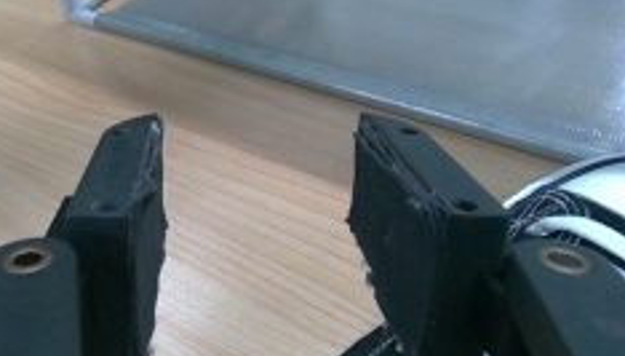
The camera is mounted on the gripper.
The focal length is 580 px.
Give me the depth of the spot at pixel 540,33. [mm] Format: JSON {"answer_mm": 365}
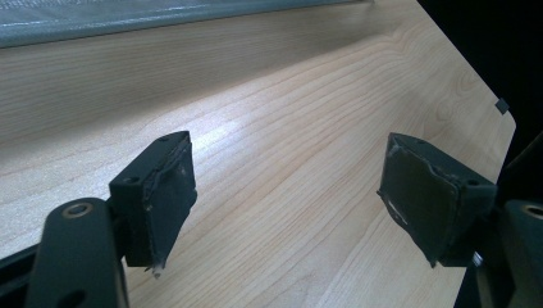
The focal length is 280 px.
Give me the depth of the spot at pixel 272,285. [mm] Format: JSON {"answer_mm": 153}
